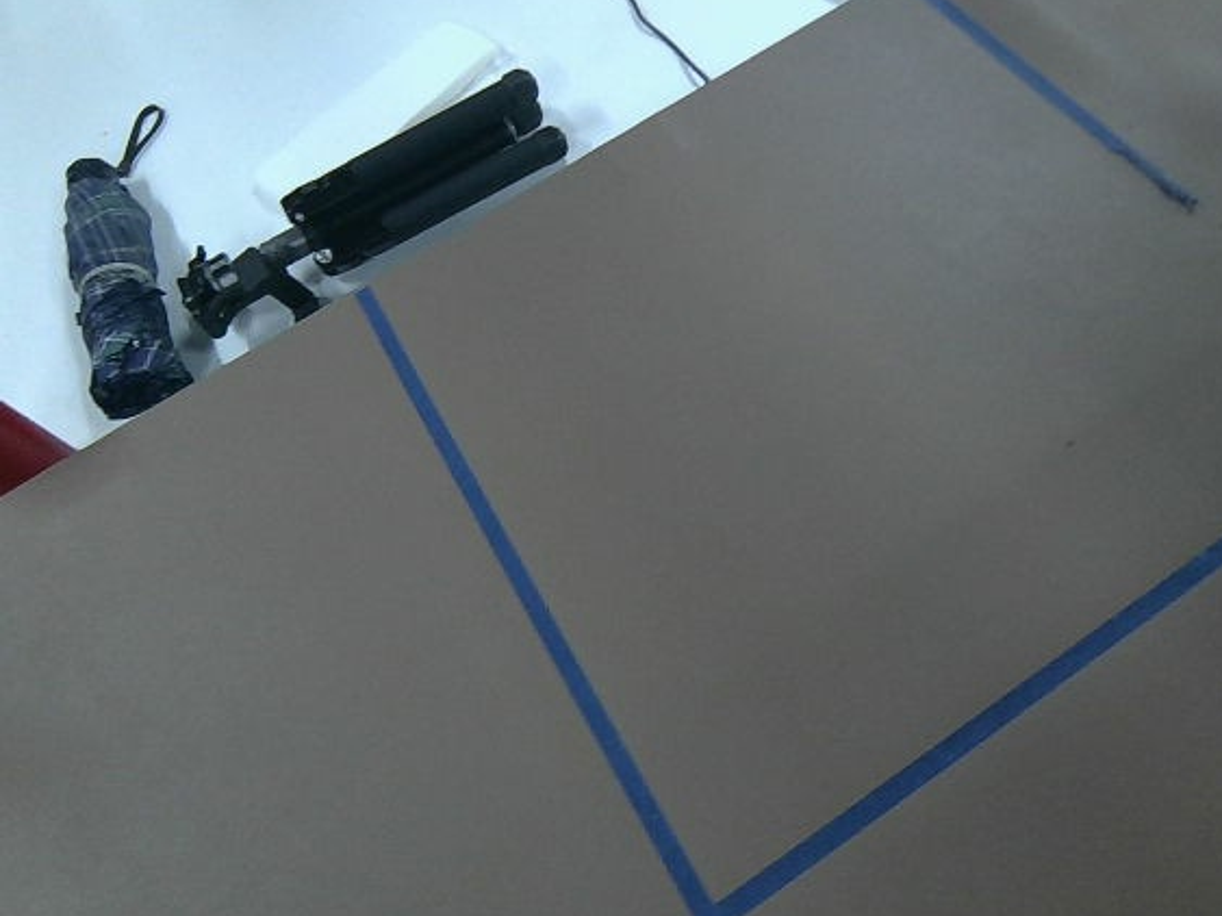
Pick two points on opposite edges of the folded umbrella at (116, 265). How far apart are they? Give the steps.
True size ≈ 6.3 cm
Opposite edges: (67, 271), (158, 261)
Size in the image = √((158 - 67)² + (271 - 261)²) = 92 px
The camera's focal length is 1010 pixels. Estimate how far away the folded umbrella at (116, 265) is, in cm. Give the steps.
Depth = focal length · true size / size in the image = 1010 · 6.3 / 92 = 69.2 cm
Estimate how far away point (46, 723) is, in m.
0.505
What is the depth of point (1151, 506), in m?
0.474
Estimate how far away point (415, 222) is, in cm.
70.9
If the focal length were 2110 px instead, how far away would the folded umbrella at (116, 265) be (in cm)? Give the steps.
Depth = focal length · true size / size in the image = 2110 · 6.3 / 92 = 144.5 cm
